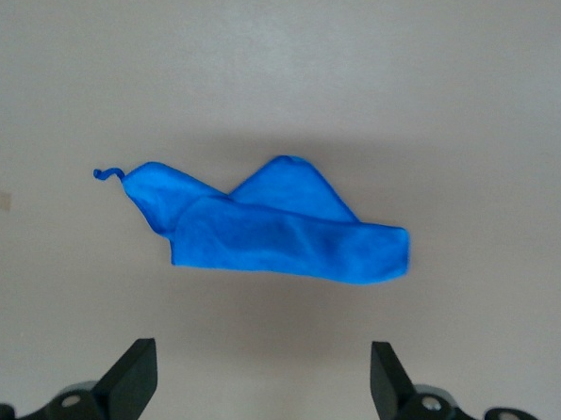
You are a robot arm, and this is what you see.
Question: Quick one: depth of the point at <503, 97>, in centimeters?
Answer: It's about 39.8cm away.

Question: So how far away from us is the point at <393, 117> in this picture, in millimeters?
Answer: I'd estimate 407mm.

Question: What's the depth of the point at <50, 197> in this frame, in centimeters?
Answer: Roughly 44.4cm.

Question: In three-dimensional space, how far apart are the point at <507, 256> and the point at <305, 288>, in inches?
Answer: approx 10.3in

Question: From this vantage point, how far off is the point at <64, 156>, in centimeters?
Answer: Around 42.9cm.

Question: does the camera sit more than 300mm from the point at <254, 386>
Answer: yes

